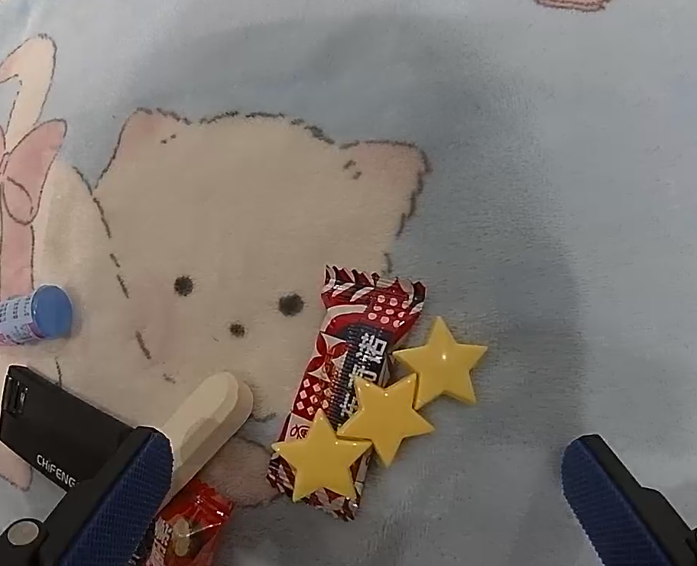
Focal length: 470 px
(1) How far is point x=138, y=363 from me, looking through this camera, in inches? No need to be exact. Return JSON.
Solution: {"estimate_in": 6}
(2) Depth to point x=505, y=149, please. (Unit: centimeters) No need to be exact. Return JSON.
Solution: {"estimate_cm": 13}
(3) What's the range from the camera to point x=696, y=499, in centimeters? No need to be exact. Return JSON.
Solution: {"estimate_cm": 9}
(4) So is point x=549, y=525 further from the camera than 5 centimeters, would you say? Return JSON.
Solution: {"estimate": true}
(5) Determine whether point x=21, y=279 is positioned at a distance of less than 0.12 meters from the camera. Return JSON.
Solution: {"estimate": false}
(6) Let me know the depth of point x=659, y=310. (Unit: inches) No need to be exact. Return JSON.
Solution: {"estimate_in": 4}
